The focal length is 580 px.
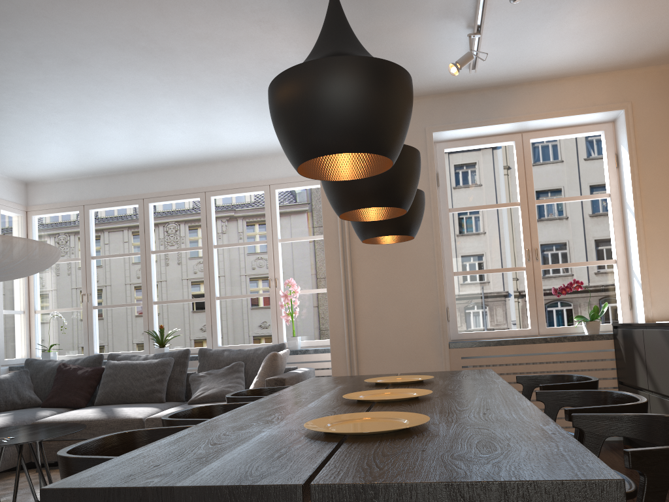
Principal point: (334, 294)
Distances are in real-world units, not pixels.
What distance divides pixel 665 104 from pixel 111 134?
176 inches

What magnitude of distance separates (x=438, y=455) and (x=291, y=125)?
2.97ft

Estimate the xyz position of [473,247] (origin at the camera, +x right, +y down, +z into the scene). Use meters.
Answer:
(13.08, -4.41, 54.18)

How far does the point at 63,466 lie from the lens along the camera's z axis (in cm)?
153

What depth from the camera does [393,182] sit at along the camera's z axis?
216cm

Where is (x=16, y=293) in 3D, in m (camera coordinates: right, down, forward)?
(-21.16, -0.09, 38.47)

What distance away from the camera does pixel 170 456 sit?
1.38 metres

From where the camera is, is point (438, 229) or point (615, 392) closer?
point (615, 392)

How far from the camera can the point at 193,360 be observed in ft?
18.2

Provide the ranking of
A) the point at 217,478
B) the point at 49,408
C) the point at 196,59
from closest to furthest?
the point at 217,478
the point at 196,59
the point at 49,408

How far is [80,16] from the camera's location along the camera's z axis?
3.21 metres

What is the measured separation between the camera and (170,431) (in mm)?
1923

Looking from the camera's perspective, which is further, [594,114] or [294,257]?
[294,257]

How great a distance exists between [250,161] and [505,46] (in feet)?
9.37

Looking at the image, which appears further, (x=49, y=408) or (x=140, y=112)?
(x=49, y=408)

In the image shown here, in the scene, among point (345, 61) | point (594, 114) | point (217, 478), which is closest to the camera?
point (217, 478)

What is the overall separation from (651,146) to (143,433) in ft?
13.6

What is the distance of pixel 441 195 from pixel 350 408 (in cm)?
313

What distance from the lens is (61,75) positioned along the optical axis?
3895 millimetres

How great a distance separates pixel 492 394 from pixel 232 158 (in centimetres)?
443

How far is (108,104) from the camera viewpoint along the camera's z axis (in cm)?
440

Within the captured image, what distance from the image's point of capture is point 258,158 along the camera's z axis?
588 cm

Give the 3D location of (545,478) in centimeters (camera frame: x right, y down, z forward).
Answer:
(36, 32, 99)
